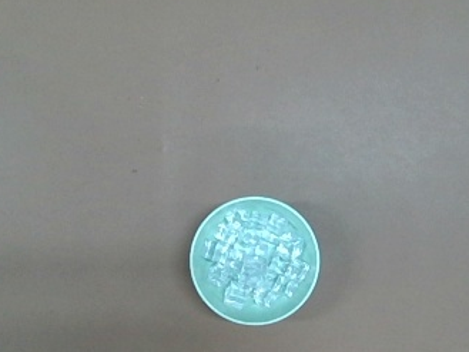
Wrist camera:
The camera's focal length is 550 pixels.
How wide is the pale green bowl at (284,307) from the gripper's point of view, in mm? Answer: roughly 137 mm
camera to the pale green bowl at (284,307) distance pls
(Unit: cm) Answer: It's about 59.3 cm away.
